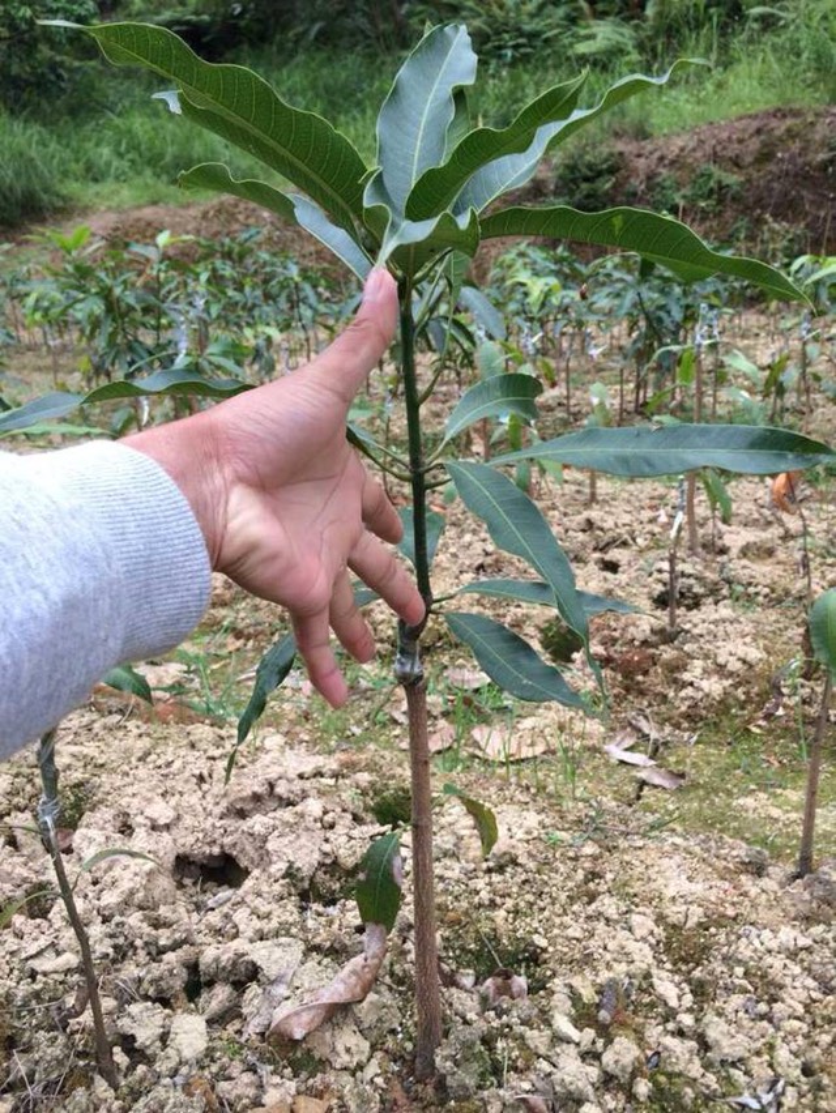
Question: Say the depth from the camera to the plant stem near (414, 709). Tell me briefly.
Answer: 0.863 meters, roughly.

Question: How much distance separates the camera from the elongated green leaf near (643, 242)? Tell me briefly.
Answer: 0.767 meters or so.

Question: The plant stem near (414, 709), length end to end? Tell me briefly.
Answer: Somewhere around 0.468 meters.

